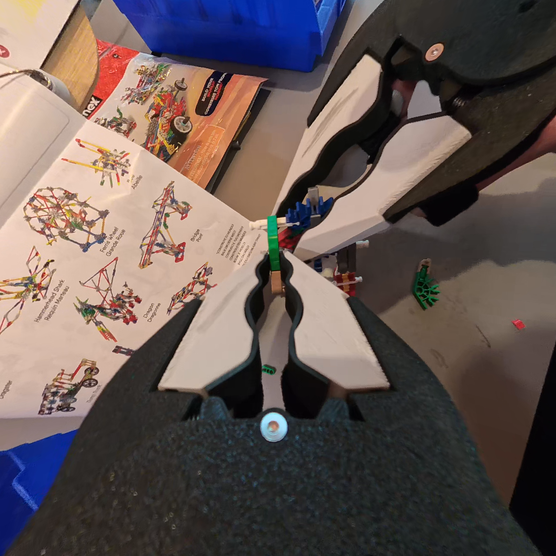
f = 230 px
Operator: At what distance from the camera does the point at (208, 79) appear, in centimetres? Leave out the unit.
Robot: 31.4
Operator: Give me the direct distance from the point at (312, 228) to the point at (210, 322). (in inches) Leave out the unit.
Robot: 3.1
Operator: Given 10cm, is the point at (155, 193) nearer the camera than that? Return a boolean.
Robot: False
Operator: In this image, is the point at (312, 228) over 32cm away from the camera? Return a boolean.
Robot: False
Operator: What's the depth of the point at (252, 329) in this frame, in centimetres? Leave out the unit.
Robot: 8.2
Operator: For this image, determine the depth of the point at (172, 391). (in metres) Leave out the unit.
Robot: 0.063
